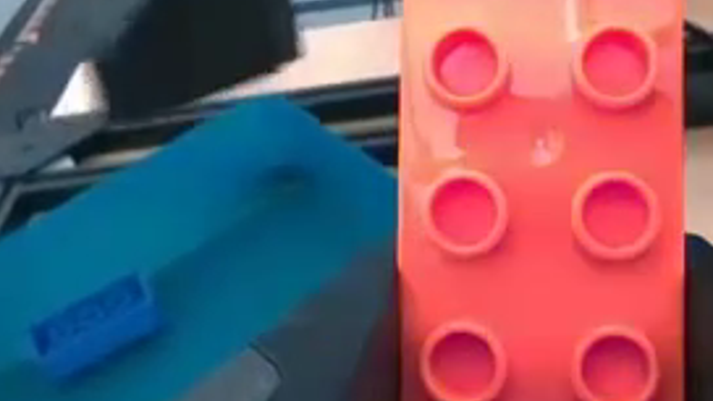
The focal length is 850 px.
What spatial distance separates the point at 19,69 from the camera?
2504 mm

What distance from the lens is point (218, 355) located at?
45.4 cm

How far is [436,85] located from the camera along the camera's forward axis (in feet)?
0.31

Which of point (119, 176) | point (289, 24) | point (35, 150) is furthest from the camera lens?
point (35, 150)

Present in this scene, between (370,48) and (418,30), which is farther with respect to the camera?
(370,48)

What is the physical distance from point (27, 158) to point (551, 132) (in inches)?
21.45

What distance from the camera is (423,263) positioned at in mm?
95

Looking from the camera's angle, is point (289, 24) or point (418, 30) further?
point (289, 24)

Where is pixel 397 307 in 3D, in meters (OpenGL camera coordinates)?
(0.005, -0.011, -0.091)

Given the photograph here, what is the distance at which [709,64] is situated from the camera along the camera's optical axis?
20.14 inches

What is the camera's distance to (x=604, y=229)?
0.09 m

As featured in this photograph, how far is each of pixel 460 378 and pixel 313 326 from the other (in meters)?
0.02

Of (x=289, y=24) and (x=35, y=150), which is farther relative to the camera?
(x=35, y=150)

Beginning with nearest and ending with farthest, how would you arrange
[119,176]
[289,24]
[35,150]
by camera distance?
[289,24], [119,176], [35,150]

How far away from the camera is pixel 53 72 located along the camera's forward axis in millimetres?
2453

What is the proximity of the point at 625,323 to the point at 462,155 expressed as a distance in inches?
1.01

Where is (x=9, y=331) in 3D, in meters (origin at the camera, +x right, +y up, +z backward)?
(-0.179, -0.067, -0.469)

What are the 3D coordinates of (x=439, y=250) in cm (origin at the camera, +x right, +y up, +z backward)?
(0.9, -0.5, -9.5)

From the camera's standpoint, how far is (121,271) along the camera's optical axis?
0.49 metres

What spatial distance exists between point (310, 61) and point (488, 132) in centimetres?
55.7

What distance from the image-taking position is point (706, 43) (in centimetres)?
52.4

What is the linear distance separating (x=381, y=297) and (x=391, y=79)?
49.8 centimetres
